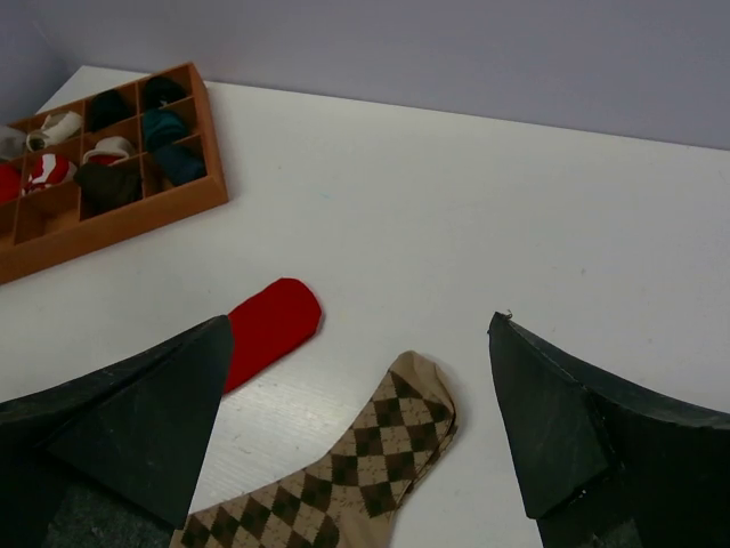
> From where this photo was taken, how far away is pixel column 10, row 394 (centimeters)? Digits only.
49.0
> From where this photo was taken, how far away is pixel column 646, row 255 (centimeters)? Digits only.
46.4
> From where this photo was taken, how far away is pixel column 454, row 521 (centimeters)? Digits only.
36.9
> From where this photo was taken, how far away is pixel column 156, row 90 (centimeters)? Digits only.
65.2
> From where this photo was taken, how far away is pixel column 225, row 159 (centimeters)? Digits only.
63.0
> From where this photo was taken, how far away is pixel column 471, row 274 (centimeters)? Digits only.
48.2
